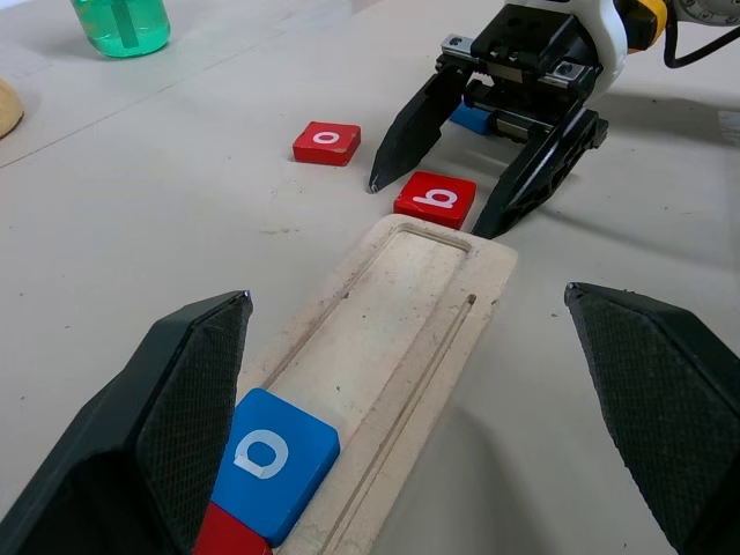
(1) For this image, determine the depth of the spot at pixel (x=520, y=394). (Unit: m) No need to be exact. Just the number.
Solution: 0.14
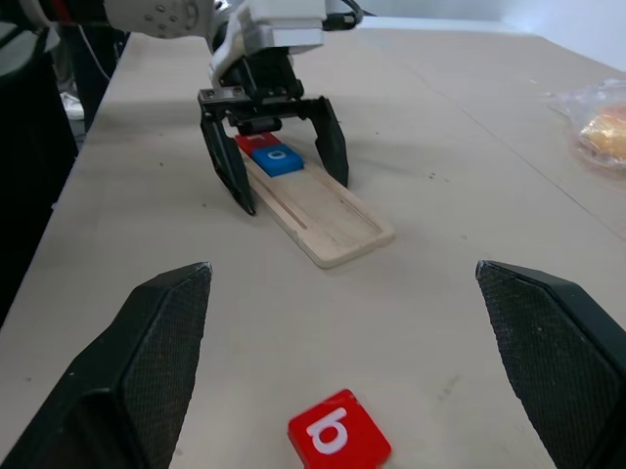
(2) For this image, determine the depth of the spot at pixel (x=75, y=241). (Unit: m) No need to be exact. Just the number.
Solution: 0.24
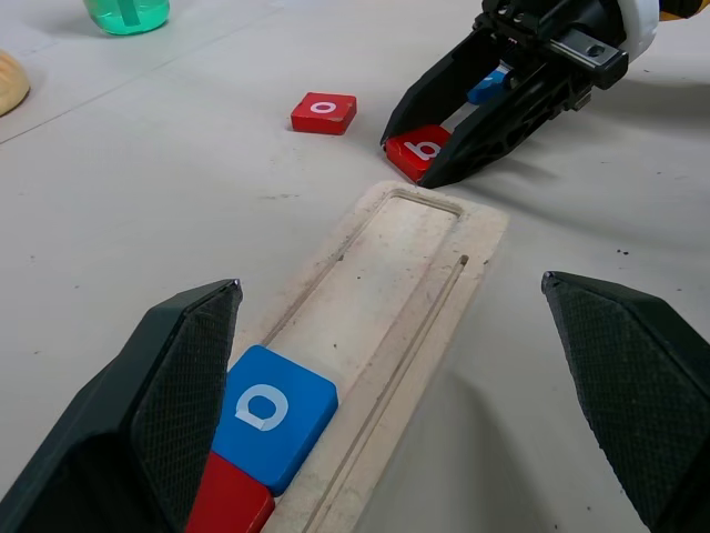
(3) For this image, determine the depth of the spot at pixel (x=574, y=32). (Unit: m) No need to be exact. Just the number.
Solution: 0.17
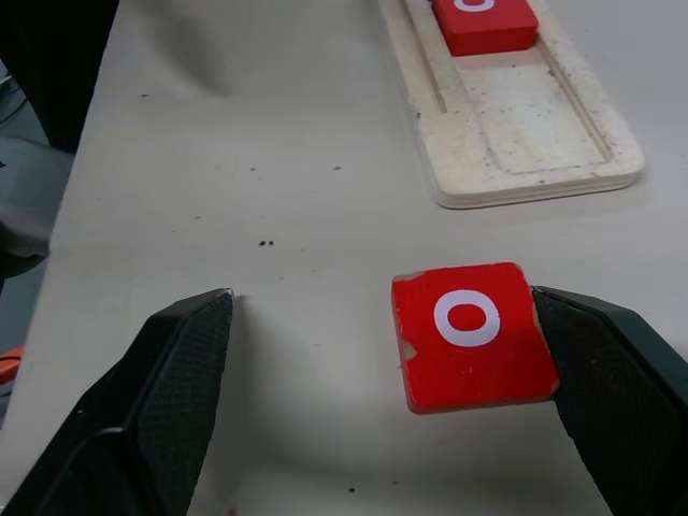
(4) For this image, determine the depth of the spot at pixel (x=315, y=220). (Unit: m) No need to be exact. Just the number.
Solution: 0.12
